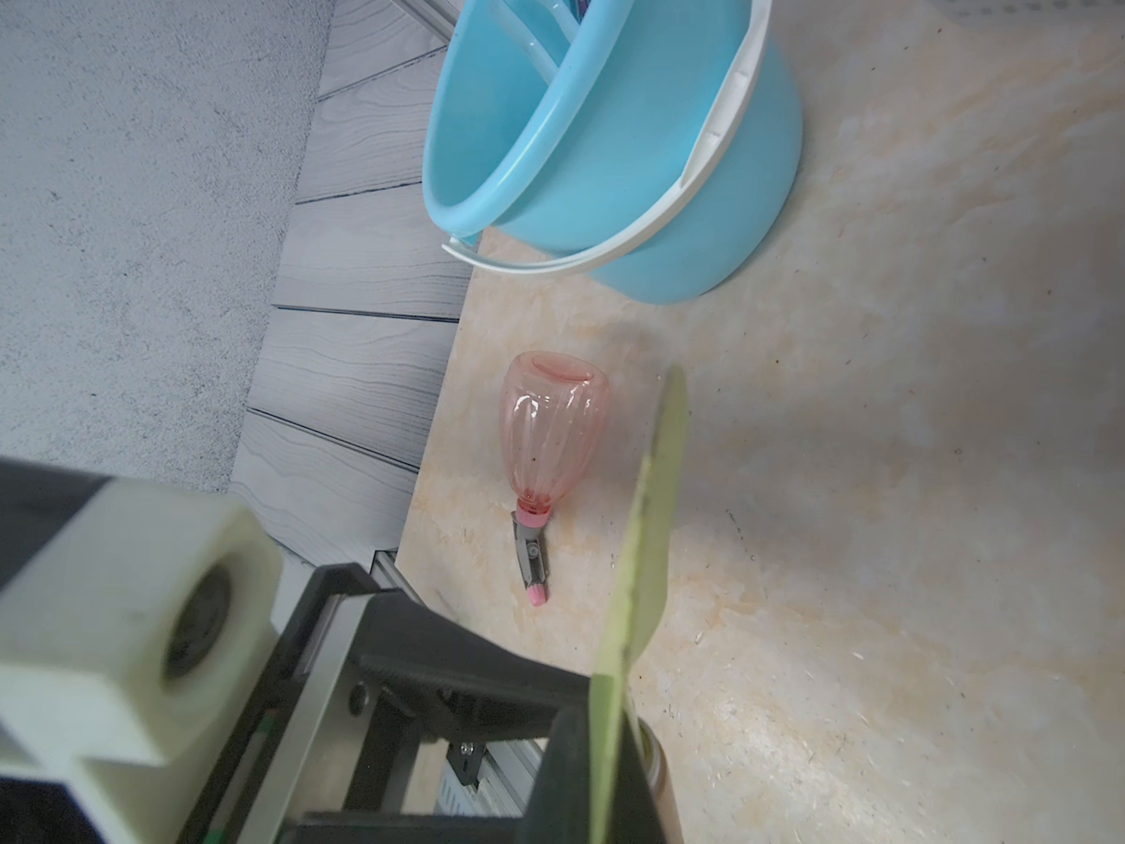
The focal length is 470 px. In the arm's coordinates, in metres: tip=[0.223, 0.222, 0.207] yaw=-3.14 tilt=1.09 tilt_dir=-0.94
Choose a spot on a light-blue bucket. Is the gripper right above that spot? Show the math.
Light-blue bucket: at (616, 133)
Spot straight below the gripper: (906, 671)
Error right in the image: about -0.033 m
Error up in the image: about 0.214 m
Image right, in the arm's axes = (cos(yaw), sin(yaw)) = (cos(-3.14), sin(-3.14)) = (-1.000, -0.002)
Image up, in the arm's axes = (-sin(yaw), cos(yaw)) = (0.002, -1.000)
Move = error right * image right + error up * image up = -0.033 * (-1.000, -0.002) + 0.214 * (0.002, -1.000) = (0.033, -0.214) m
New position = tip + move = (0.223, 0.222) + (0.033, -0.214) = (0.256, 0.008) m
Distance to move = sqrt(0.033^2 + (-0.214)^2) = 0.217 m
Lined up (within 0.02 m)? 0.217 >= 0.02, so no
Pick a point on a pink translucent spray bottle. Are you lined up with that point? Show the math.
Pink translucent spray bottle: at (555, 388)
Spot straight below the gripper: (906, 671)
Error right in the image: about -0.172 m
Error up in the image: about 0.168 m
Image right, in the arm's axes = (cos(yaw), sin(yaw)) = (cos(-3.14), sin(-3.14)) = (-1.000, -0.002)
Image up, in the arm's axes = (-sin(yaw), cos(yaw)) = (0.002, -1.000)
Move = error right * image right + error up * image up = -0.172 * (-1.000, -0.002) + 0.168 * (0.002, -1.000) = (0.172, -0.168) m
New position = tip + move = (0.223, 0.222) + (0.172, -0.168) = (0.395, 0.054) m
Distance to move = sqrt(0.172^2 + (-0.168)^2) = 0.240 m
Lined up (within 0.02 m)? 0.240 >= 0.02, so no
